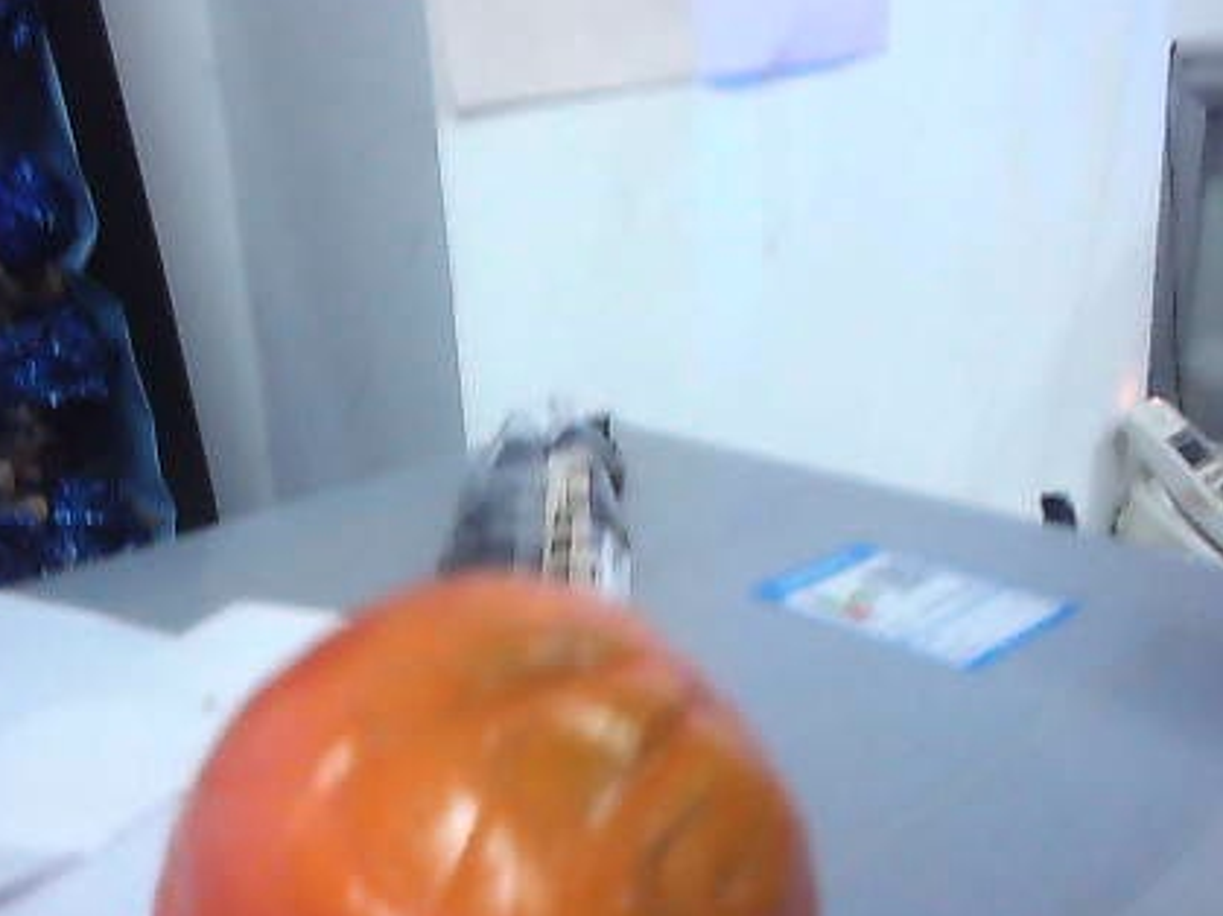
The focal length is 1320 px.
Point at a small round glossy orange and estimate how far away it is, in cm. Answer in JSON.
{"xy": [485, 885], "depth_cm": 12.5}
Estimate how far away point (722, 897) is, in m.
0.134
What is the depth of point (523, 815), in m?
0.129
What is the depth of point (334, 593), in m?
0.350
